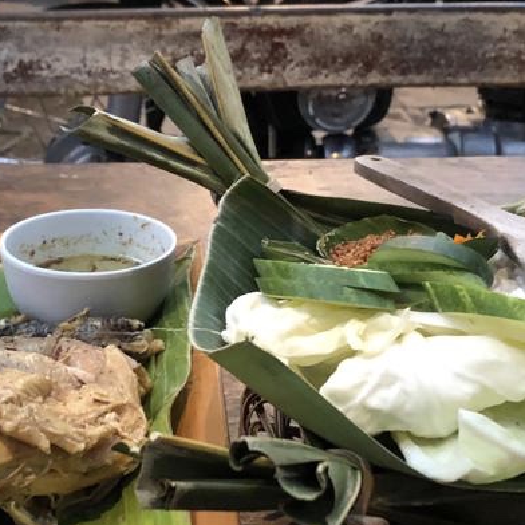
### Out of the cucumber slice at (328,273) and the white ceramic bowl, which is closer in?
The cucumber slice

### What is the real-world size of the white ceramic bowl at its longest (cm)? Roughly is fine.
Around 10 centimetres

